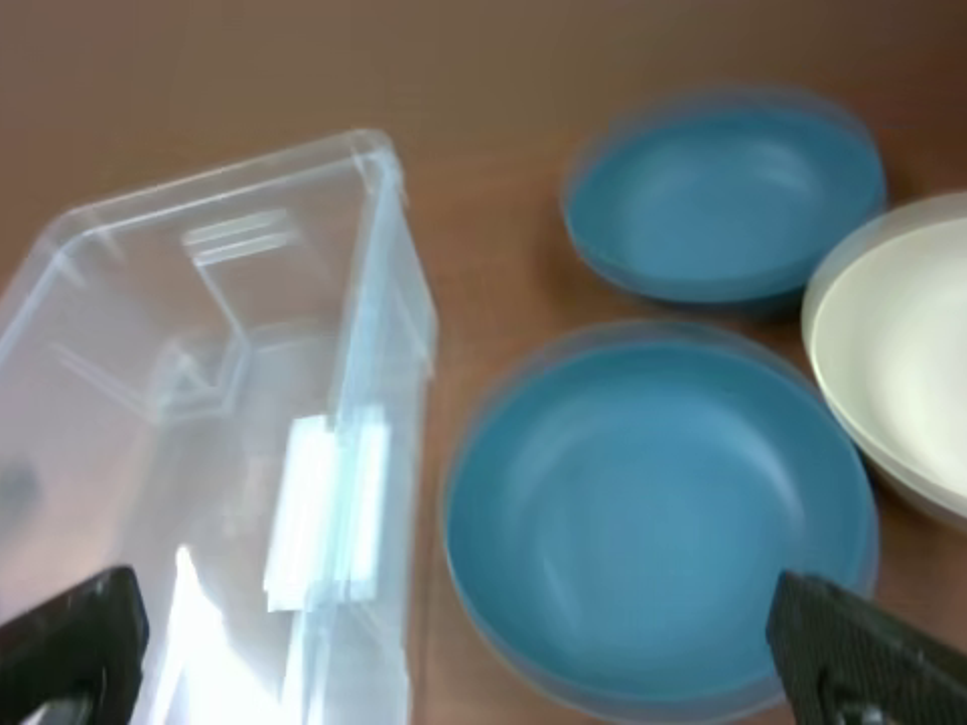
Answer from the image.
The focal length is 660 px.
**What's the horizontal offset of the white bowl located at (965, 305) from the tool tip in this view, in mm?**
About 283 millimeters right.

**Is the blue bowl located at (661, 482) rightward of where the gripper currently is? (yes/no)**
yes

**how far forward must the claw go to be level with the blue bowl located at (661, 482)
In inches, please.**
About 9.1 inches along the axis.

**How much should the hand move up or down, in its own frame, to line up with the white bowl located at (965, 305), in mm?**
It's 55 millimeters down in the gripper's frame.

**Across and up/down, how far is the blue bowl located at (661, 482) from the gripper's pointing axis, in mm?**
Move the gripper 103 millimeters right and 141 millimeters down.

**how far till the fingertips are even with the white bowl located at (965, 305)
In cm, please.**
Roughly 28.4 centimeters.

